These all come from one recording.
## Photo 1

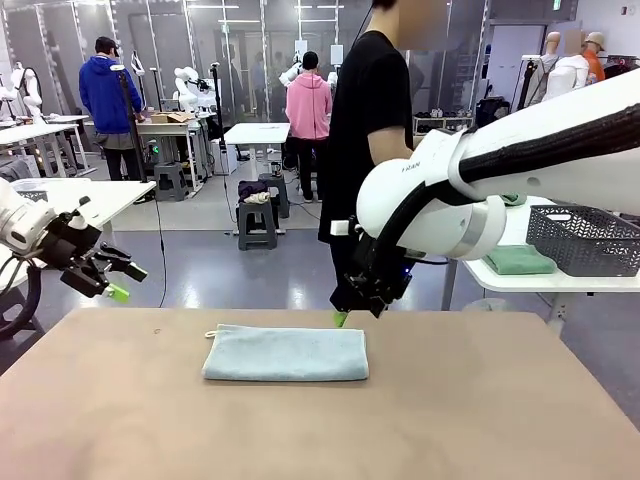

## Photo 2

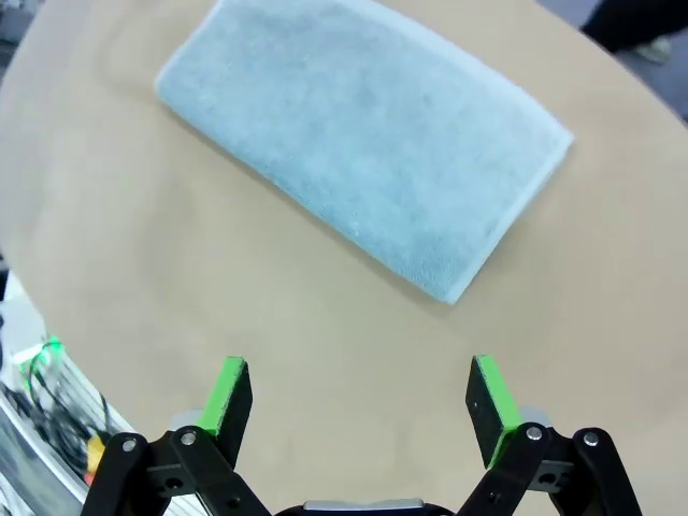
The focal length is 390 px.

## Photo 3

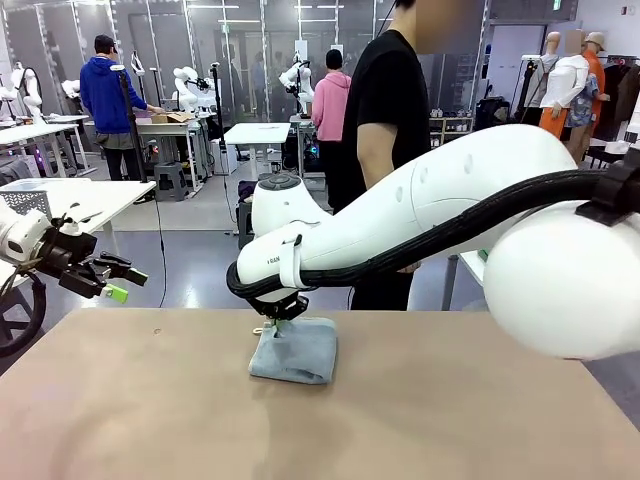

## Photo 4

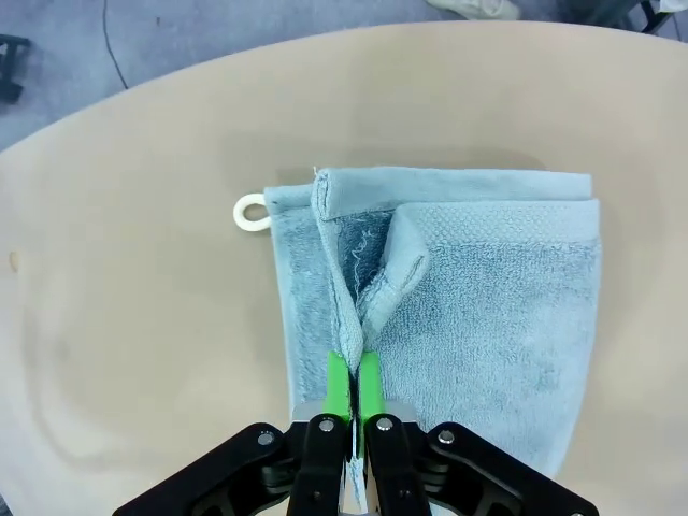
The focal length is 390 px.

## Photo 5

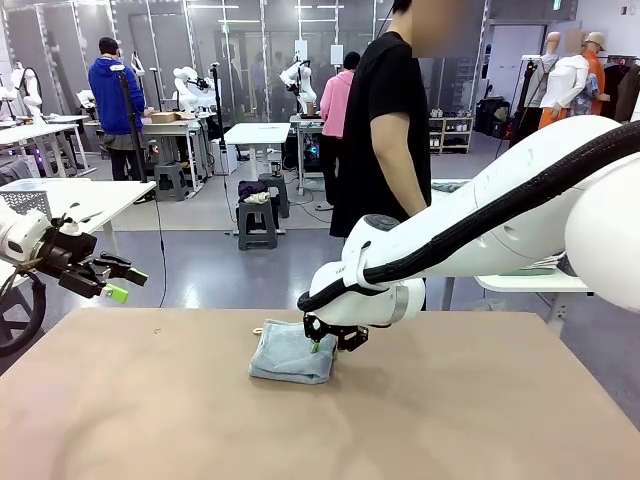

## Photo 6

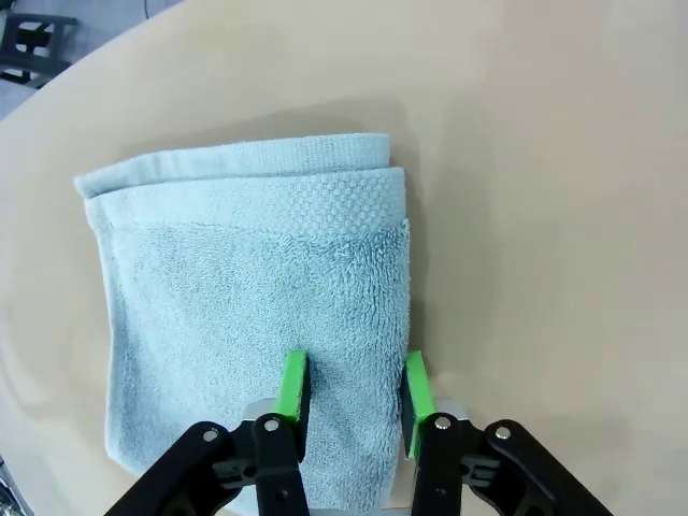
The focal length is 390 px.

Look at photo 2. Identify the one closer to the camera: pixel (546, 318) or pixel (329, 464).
pixel (546, 318)

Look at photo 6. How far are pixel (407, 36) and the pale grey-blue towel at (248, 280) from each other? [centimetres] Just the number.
11.4

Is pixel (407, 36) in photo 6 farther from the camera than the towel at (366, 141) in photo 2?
Nope.

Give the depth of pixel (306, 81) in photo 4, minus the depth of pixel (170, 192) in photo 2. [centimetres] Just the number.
-13.7

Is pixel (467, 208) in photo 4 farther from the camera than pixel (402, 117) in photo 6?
Yep.

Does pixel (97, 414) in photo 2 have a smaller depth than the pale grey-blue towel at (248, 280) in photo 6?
Nope.

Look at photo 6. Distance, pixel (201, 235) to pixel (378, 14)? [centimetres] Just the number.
11.5

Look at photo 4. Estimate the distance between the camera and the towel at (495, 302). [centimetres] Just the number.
17.7

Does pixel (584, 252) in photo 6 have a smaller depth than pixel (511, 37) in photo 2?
Yep.

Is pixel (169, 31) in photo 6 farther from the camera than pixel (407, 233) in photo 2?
Nope.

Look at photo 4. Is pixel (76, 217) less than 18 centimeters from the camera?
Nope.

